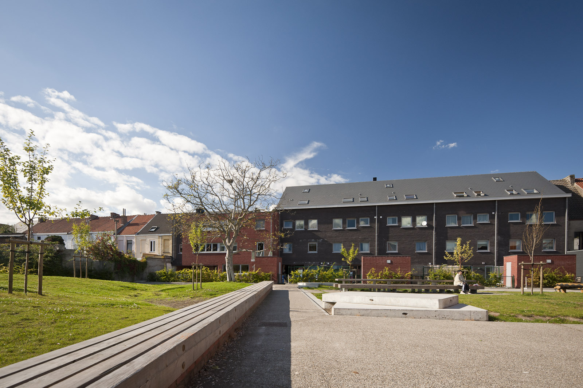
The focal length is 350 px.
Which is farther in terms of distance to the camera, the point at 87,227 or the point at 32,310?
the point at 87,227

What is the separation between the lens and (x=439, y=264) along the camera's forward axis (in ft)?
109

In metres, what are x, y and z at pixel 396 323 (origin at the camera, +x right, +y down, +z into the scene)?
(2.57, 3.15, 8.55)

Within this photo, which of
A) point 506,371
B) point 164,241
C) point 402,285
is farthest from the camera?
point 164,241

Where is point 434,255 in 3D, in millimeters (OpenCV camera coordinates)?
(13689, 5894, 33625)

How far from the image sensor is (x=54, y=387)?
225cm

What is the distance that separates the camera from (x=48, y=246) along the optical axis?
25.2 meters

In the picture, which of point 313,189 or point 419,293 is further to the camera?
point 313,189

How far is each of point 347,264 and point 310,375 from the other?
31.6m

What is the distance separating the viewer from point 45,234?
5231 centimetres

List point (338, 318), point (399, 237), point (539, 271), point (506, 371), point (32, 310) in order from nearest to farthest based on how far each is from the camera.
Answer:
point (506, 371) → point (32, 310) → point (338, 318) → point (539, 271) → point (399, 237)

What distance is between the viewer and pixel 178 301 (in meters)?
11.6

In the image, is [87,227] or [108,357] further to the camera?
[87,227]

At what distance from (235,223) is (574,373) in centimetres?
2314

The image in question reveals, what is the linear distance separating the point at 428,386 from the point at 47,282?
1349cm

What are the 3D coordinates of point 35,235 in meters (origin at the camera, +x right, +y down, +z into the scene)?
(-38.57, 6.31, 52.94)

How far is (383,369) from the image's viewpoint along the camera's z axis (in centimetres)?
468

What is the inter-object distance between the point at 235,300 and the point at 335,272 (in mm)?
24905

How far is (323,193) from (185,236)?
15612mm

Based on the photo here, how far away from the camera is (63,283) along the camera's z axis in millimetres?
13258

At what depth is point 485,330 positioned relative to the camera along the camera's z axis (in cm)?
767

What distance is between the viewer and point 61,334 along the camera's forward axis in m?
5.05

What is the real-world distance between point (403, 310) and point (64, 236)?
55066 millimetres
